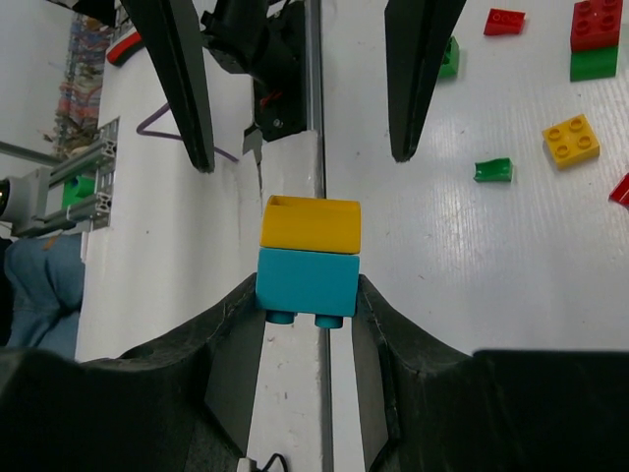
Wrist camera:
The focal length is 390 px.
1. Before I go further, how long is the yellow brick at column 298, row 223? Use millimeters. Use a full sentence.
The length of the yellow brick at column 298, row 223 is about 31 mm.
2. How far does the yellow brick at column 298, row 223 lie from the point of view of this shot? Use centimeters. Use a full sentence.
The estimated depth of the yellow brick at column 298, row 223 from the camera is 12 cm.
